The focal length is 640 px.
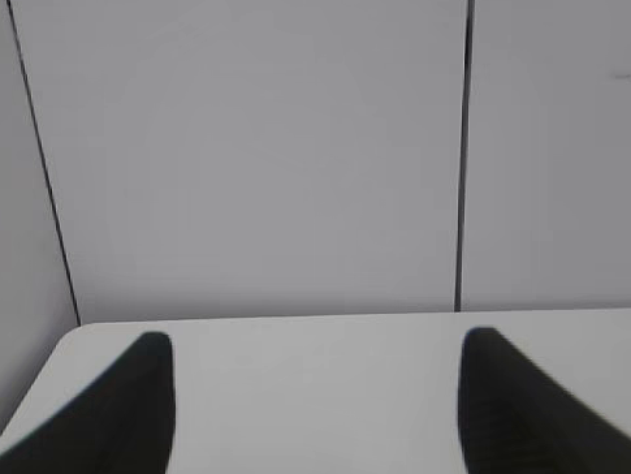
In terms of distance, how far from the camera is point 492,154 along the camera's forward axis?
0.59 meters

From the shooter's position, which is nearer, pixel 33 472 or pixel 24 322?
pixel 33 472

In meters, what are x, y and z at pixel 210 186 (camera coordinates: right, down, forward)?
(-0.102, -0.048, 0.614)

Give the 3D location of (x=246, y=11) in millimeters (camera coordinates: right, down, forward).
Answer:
(-59, -194, 538)

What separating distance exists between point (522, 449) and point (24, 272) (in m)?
0.58

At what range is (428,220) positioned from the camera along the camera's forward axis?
2.037ft

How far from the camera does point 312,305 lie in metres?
0.67

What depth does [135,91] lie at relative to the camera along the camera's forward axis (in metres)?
0.57

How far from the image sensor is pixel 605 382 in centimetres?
53.5

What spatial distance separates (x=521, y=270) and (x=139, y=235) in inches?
14.96

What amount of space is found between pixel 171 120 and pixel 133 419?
52.2 cm

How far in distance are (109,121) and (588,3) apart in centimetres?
43.2

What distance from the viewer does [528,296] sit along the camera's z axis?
65.2 centimetres

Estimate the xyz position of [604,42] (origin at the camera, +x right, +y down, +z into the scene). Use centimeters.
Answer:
(24.5, -16.6, 54.2)

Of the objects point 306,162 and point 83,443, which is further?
point 306,162

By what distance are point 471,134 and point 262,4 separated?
0.723 feet

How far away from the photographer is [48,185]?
0.62 metres

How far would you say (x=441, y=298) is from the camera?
658mm

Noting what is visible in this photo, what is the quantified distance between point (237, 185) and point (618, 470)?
0.56m

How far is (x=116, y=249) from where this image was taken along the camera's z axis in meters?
0.65

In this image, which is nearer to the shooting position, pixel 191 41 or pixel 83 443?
pixel 83 443
